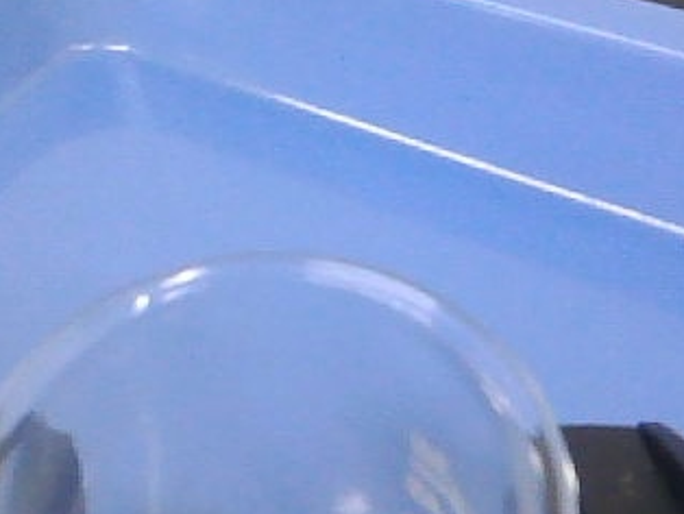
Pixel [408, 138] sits 21 centimeters from the camera.
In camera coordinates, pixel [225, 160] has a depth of 21 centimeters.
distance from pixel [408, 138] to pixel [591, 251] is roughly 4 centimeters
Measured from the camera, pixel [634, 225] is 19 centimeters away.
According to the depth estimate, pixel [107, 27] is 22 centimeters from the camera.
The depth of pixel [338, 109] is 21 centimeters.
